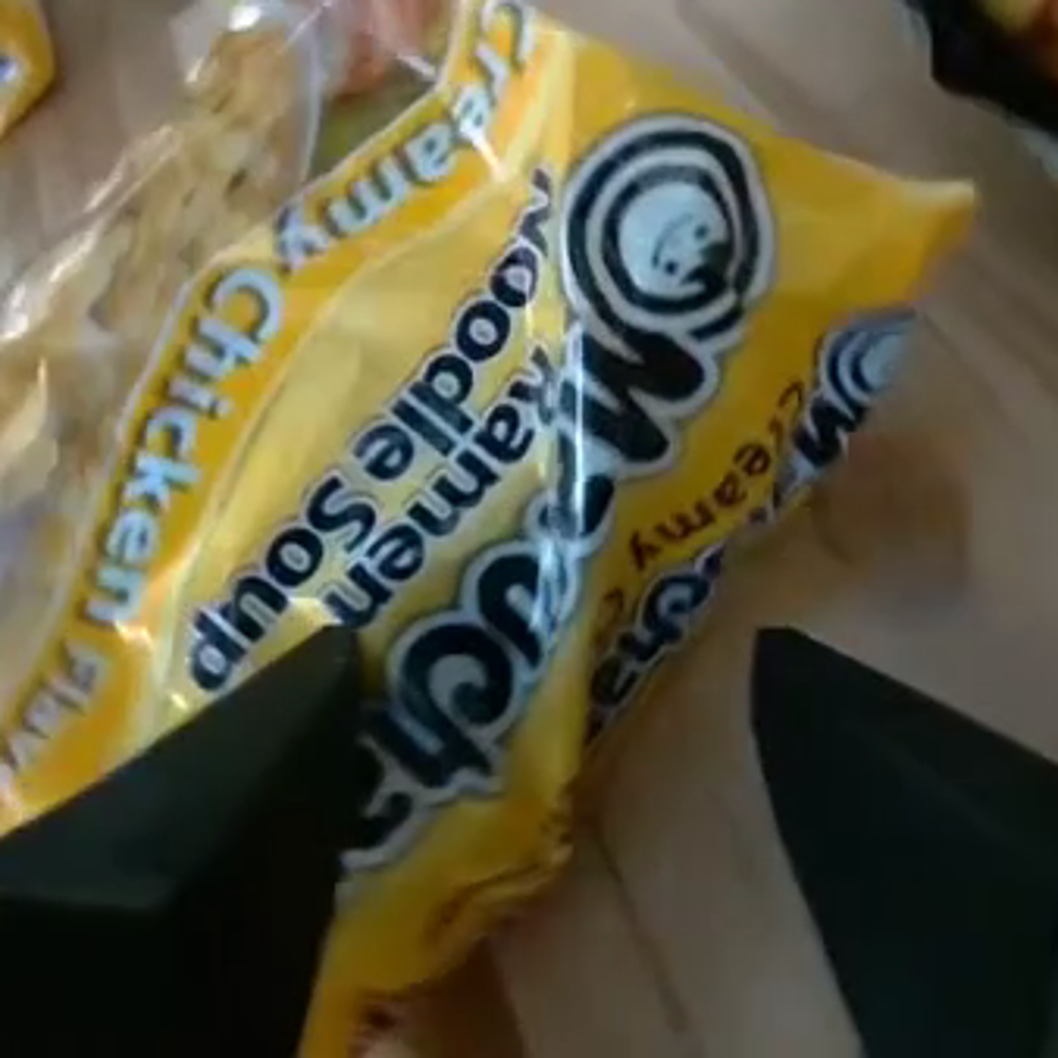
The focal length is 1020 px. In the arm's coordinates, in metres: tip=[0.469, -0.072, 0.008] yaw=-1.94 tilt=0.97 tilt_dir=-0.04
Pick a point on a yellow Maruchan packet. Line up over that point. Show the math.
Yellow Maruchan packet: at (408, 496)
Where the gripper would land: (572, 679)
Error right in the image ≈ -0.012 m
Error up in the image ≈ 0.016 m
Image right, in the arm's axes = (cos(yaw), sin(yaw)) = (cos(-1.94), sin(-1.94)) = (-0.361, -0.933)
Image up, in the arm's axes = (-sin(yaw), cos(yaw)) = (0.933, -0.361)
Move = error right × image right + error up × image up = -0.012 × (-0.361, -0.933) + 0.016 × (0.933, -0.361) = (0.019, 0.005) m
Target = tip + move = (0.469, -0.072) + (0.019, 0.005) = (0.488, -0.067) m
Length of the move = √(0.019² + 0.005²) = 0.01965 m
Lined up before moving (within 0.02 m)? 0.01965 < 0.02, so yes
